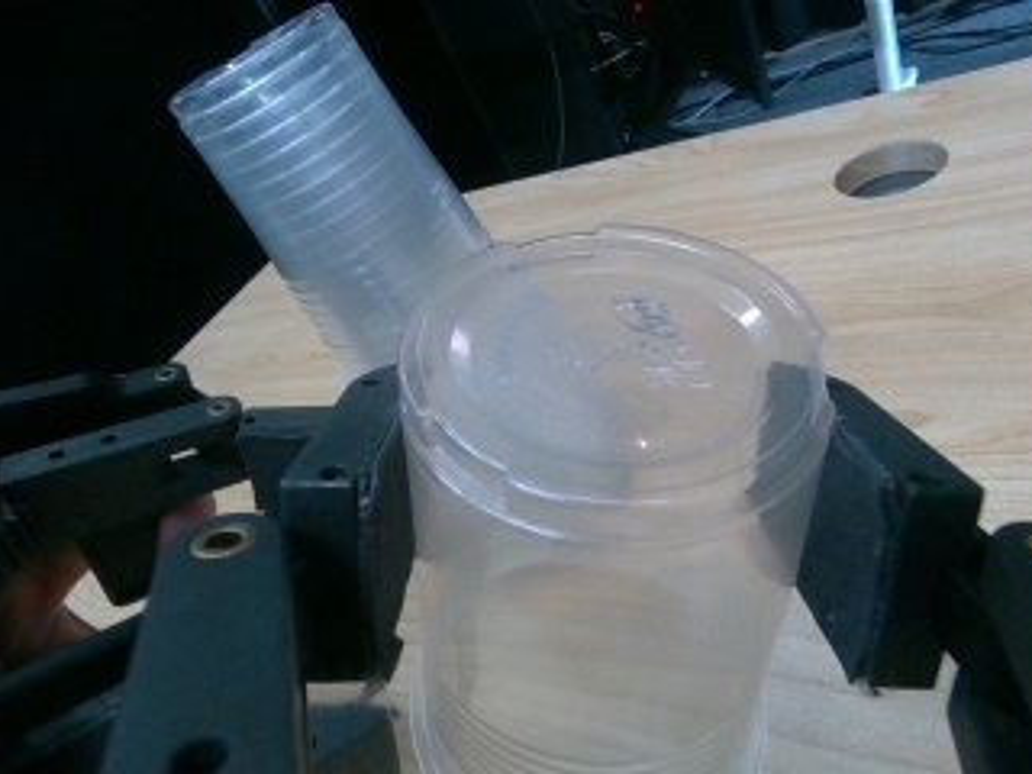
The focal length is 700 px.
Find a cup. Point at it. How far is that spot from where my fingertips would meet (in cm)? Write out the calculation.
Where the fingertips would meet: pixel (580, 427), depth ≈ 11.2 cm
Cup: pixel (617, 411), depth ≈ 8.1 cm
Ahead = object depth − fingertip depth = 8.1 − 11.2 = -3.1 cm
Right of the fingertips ≈ 0.2 cm
Down from the fingertips ≈ -0.4 cm
Distance = √(ahead² + right² + down²) = √((-3.1)² + 0.2² + (-0.4)²) = 3.1 cm
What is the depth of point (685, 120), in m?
2.02
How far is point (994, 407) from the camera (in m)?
0.22
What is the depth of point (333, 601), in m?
0.07
